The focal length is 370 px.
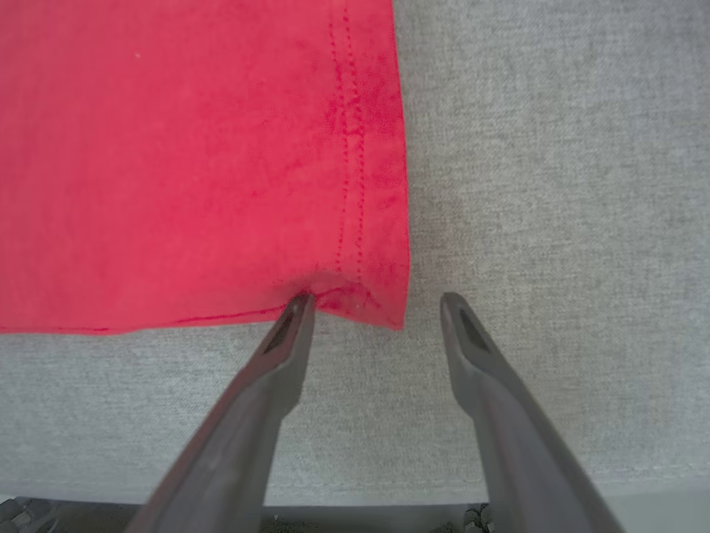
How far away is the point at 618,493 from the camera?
0.11 meters

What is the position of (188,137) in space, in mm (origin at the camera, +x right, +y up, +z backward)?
(-49, 38, -112)

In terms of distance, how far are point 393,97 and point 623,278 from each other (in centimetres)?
8.4

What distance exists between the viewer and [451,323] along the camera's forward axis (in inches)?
3.64

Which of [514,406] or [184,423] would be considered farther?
[184,423]

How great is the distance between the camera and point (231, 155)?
0.361 feet

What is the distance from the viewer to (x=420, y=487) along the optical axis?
11.5 centimetres

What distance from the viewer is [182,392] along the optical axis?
12.4 cm

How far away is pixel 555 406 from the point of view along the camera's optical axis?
0.10 metres

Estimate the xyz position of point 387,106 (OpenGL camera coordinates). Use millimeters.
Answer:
(9, 45, -101)

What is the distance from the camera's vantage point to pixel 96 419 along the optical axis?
5.16 inches

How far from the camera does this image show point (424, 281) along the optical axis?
106 mm

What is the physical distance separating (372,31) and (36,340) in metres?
0.15

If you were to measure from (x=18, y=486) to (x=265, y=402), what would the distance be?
0.14 metres

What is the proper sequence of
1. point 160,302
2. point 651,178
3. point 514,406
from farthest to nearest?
point 160,302, point 651,178, point 514,406

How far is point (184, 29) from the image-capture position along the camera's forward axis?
110 mm

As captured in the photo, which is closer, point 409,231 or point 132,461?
point 409,231

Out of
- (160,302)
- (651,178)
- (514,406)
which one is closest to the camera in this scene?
(514,406)

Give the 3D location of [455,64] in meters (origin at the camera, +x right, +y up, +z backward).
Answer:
(0.028, 0.057, -0.100)

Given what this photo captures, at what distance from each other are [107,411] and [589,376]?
157 millimetres

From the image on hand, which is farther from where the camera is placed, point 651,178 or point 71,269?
point 71,269

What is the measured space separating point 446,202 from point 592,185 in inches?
1.63

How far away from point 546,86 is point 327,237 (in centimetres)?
7.5
